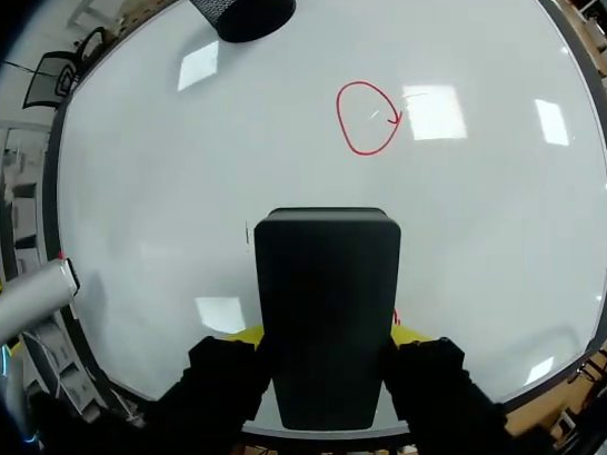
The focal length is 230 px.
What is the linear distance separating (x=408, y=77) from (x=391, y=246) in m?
0.152

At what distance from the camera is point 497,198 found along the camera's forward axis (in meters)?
0.137

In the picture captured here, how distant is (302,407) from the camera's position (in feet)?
0.291

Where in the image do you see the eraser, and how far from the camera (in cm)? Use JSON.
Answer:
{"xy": [328, 270], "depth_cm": 7.8}

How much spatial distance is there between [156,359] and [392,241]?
31.2cm

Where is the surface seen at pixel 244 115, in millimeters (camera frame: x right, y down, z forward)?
(-49, -91, 170)

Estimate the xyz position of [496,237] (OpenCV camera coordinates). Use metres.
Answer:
(0.153, 0.006, 0.140)

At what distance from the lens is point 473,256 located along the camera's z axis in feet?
0.478

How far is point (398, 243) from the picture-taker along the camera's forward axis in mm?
75

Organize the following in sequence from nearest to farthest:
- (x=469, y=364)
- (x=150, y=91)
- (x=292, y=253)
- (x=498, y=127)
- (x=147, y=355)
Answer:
(x=292, y=253), (x=498, y=127), (x=469, y=364), (x=150, y=91), (x=147, y=355)

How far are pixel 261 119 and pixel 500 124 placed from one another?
0.200 metres

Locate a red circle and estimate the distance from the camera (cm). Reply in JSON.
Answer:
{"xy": [368, 116], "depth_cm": 15.3}

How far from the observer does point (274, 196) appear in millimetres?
171

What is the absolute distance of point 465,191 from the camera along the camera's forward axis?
143 millimetres

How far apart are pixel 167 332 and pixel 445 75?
0.366m

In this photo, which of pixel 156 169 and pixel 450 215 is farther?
pixel 156 169

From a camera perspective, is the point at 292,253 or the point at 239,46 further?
the point at 239,46

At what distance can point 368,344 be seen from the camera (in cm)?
8.1

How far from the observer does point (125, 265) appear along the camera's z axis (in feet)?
0.697
